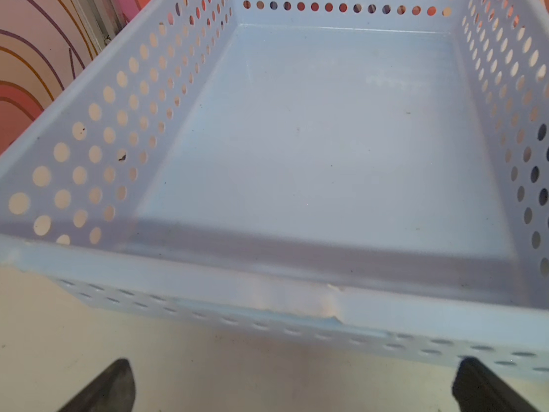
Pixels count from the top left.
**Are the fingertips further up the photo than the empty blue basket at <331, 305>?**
no

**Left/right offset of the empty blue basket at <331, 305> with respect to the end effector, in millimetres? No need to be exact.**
10 right

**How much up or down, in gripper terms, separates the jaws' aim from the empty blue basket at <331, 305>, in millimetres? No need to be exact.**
17 up

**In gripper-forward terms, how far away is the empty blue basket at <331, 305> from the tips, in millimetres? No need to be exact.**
9

